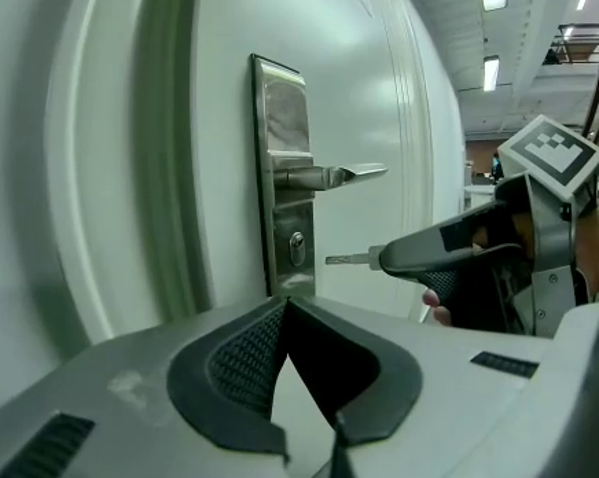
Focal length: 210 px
Operator: From the camera, how far is the slim silver metal key @ (357, 258)?
A. 201 millimetres
B. 91 millimetres
C. 298 millimetres
D. 135 millimetres
Robot: A. 201 millimetres
Operator: what depth is the round keyhole @ (296, 250) at
A. 421 millimetres
B. 122 millimetres
C. 65 millimetres
D. 226 millimetres
Robot: D. 226 millimetres
Operator: Checking: how far is the brushed steel door lock @ (286, 175) from my camera right now?
A. 53 millimetres
B. 189 millimetres
C. 124 millimetres
D. 81 millimetres
Robot: B. 189 millimetres
Operator: I want to know how far the point at (102, 183) is from the camera.
A. 465 millimetres
B. 956 millimetres
C. 110 millimetres
D. 226 millimetres
Robot: C. 110 millimetres
Operator: Which of the point at (342, 171) and the point at (298, 246) is at the front, depth-wise?
A. the point at (342, 171)
B. the point at (298, 246)
Robot: A. the point at (342, 171)
Operator: Please tell me the depth of the point at (194, 154) as seen from the camera.
A. 44 millimetres
B. 137 millimetres
C. 25 millimetres
D. 78 millimetres
Robot: B. 137 millimetres
